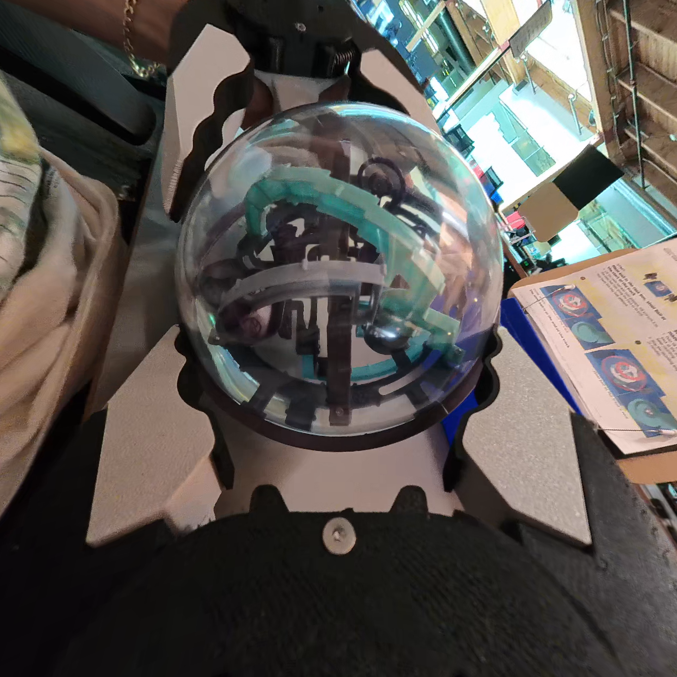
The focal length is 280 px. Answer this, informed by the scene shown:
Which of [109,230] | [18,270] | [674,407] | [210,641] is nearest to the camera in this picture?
[210,641]

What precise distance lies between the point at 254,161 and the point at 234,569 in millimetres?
110

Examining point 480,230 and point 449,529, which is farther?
point 480,230

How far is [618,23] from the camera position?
4070 millimetres

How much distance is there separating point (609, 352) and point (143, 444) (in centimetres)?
57.6

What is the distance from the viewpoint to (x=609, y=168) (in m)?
1.491

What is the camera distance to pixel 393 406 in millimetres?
102

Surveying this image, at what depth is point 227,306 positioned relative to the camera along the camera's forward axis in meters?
0.096

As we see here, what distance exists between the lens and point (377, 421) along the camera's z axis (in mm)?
102

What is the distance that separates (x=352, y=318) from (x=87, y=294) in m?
0.158

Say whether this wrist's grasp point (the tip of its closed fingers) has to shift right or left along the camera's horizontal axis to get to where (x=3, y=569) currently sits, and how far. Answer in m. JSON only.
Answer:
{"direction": "left", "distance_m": 0.057}

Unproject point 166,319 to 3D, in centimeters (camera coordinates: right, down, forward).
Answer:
(-10.0, -1.1, 16.5)

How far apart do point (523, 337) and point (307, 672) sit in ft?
1.710

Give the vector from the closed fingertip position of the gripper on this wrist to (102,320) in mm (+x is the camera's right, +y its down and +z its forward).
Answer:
(-131, 5, 5)

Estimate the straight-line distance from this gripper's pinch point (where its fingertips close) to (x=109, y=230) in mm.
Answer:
165

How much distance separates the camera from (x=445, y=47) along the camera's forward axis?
191.29 inches

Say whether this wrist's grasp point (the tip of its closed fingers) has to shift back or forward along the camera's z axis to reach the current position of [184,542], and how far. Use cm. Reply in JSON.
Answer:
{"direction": "back", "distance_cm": 10.4}

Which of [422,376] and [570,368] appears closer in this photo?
[422,376]

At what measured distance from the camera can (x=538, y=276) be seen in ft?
1.682

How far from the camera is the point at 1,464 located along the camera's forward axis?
0.118m

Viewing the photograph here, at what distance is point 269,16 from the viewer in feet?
0.469

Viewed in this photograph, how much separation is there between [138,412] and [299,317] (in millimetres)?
52

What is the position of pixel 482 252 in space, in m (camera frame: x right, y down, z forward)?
(0.050, -0.030, 0.099)

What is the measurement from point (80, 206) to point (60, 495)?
22.2 centimetres

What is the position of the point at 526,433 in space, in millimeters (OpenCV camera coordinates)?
(48, 24, 73)

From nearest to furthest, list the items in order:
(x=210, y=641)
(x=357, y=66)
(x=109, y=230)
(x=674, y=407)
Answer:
(x=210, y=641) → (x=357, y=66) → (x=109, y=230) → (x=674, y=407)

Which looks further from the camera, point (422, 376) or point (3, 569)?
point (422, 376)
